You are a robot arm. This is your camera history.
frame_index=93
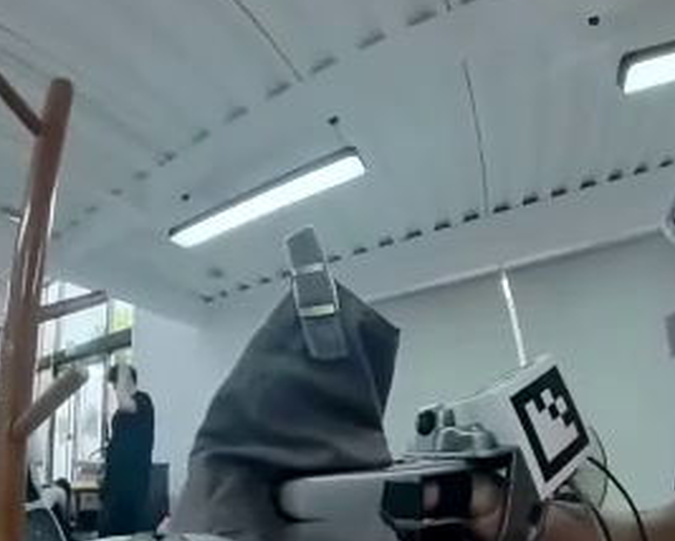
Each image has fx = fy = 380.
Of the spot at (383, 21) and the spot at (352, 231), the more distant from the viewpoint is the spot at (352, 231).
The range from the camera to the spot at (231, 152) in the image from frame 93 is 7 feet.
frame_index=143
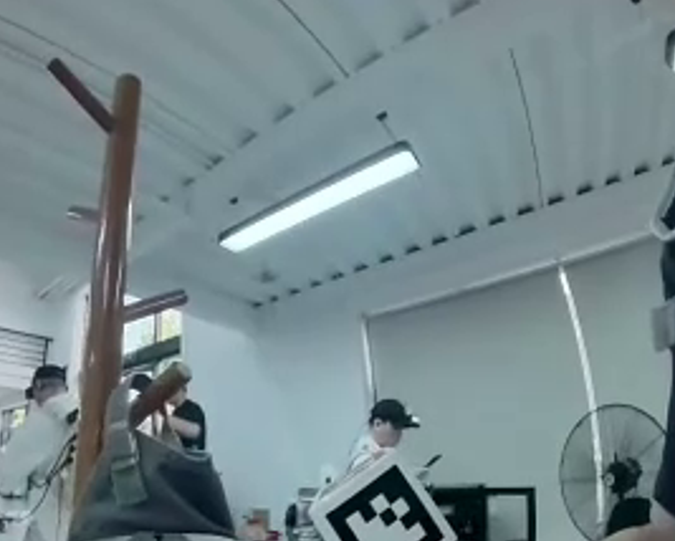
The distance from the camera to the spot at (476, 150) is 8 feet.
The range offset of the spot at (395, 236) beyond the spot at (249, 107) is 5 feet.
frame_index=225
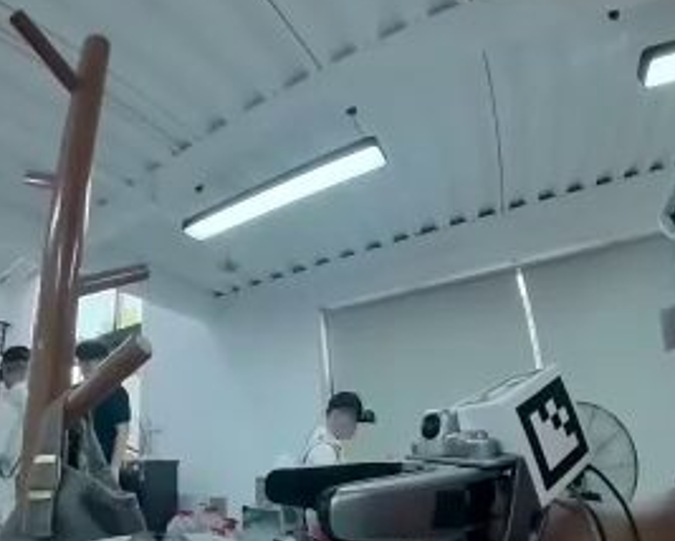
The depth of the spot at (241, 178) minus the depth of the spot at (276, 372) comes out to -4 feet.
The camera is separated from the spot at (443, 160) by 9 feet.
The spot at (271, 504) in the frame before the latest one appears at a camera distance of 11 feet.
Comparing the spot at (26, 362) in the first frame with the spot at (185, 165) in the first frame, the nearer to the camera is the spot at (26, 362) in the first frame.
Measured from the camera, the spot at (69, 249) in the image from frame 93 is 7 feet away.
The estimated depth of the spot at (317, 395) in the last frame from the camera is 11 feet.
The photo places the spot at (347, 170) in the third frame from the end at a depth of 7 feet.
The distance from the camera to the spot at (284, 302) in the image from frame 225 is 13 feet.
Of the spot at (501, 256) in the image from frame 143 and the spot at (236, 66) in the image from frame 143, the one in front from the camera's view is the spot at (236, 66) in the image from frame 143.
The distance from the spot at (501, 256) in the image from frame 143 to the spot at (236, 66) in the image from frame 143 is 8 feet.
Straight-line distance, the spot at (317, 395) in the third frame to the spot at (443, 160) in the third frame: 7 feet.
